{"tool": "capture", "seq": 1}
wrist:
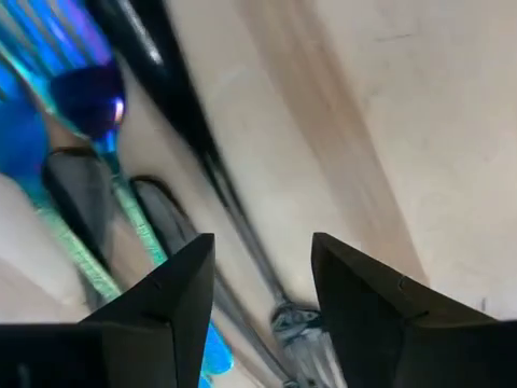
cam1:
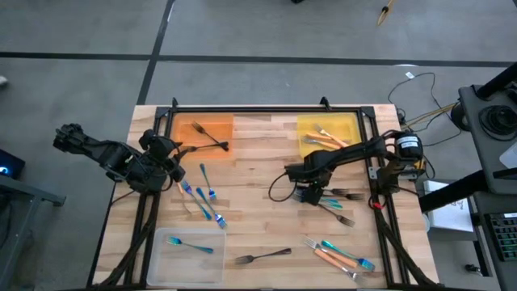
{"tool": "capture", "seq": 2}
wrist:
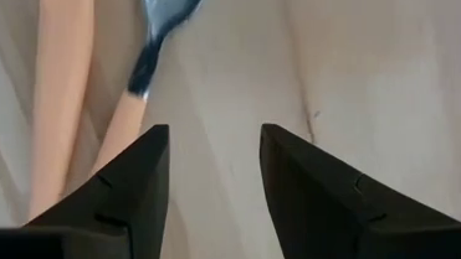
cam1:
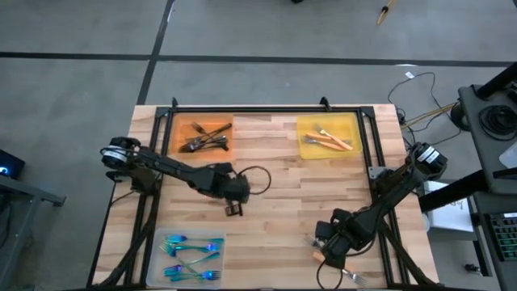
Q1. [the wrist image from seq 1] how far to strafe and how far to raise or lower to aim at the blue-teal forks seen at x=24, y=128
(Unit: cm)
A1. left 7.4 centimeters, up 3.7 centimeters

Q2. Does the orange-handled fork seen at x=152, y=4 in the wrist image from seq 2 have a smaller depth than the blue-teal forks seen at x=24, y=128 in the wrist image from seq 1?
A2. no

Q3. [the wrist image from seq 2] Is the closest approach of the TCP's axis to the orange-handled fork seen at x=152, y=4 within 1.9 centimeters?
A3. no

